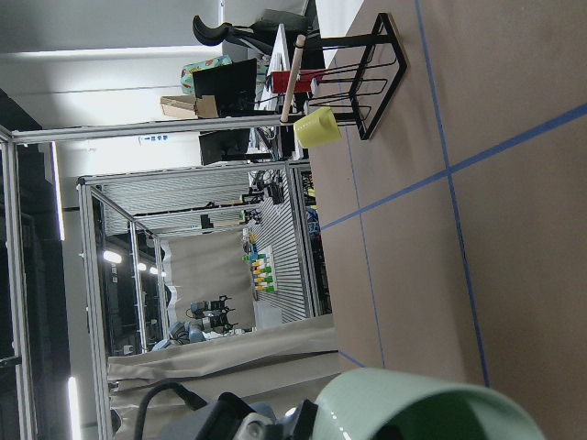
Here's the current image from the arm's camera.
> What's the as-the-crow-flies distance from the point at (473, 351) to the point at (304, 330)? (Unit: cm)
129.1
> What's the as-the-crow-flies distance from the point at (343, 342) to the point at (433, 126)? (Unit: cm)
83.7
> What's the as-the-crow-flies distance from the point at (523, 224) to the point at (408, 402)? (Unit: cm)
38.1
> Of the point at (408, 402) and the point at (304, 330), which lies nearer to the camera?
point at (408, 402)
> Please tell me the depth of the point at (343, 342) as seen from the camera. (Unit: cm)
130.7
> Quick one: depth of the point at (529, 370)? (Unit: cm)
51.4
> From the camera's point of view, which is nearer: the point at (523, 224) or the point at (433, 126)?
point at (523, 224)
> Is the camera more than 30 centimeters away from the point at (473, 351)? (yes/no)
yes
